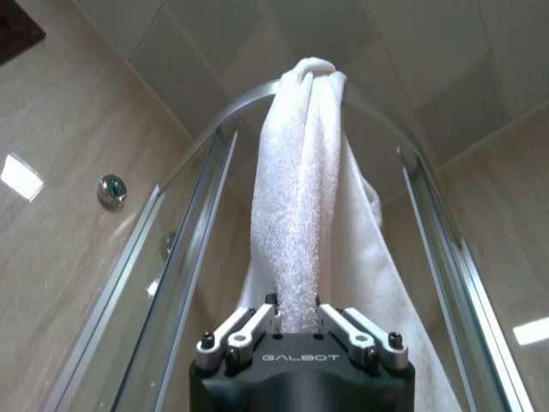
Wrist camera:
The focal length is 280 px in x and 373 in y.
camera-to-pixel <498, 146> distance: 119.6 cm.
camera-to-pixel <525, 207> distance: 101.6 cm.
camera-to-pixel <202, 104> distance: 129.3 cm.
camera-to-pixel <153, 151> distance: 119.7 cm.
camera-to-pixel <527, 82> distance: 111.4 cm.
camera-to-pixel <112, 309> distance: 82.6 cm.
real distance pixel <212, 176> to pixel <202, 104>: 63.0 cm.
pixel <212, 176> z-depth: 76.2 cm.
